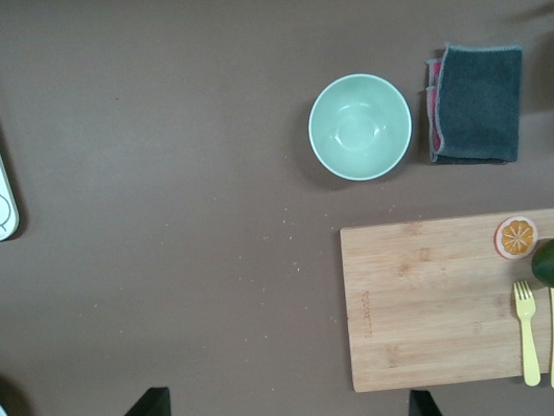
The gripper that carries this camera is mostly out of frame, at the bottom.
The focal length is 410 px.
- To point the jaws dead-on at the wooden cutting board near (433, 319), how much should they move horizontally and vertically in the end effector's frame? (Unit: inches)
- right by 6.7 inches, down by 3.1 inches
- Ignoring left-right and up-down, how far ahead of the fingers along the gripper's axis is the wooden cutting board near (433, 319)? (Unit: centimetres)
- 38.7 centimetres
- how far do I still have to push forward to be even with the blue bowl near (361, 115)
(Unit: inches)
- 14.3 inches
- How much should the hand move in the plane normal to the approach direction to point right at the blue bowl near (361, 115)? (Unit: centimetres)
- right by 6.5 centimetres, up by 19.0 centimetres
